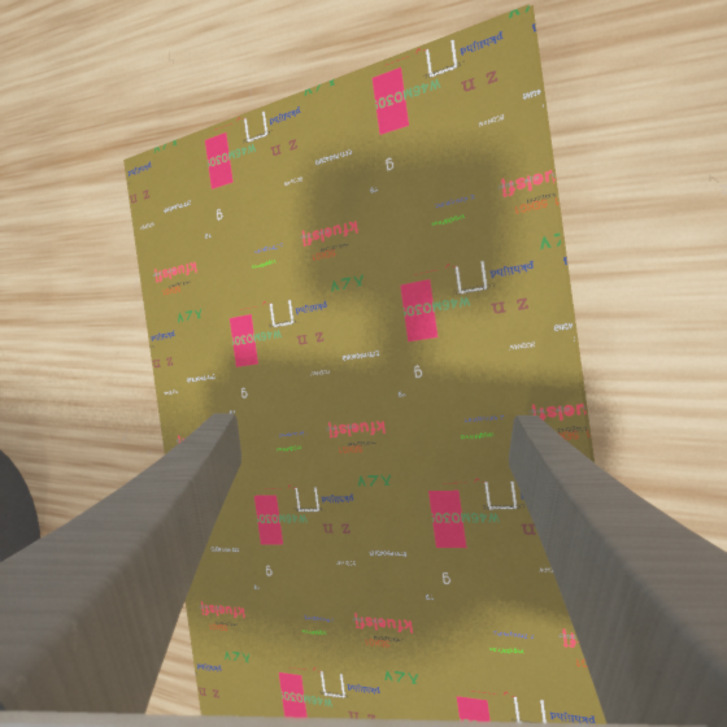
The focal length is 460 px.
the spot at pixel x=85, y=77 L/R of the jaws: Left.
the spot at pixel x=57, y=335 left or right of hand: Left.
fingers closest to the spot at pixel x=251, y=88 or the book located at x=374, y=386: The book located at x=374, y=386.
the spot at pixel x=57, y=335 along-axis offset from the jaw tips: 9 centimetres.
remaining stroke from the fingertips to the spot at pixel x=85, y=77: 11 centimetres.
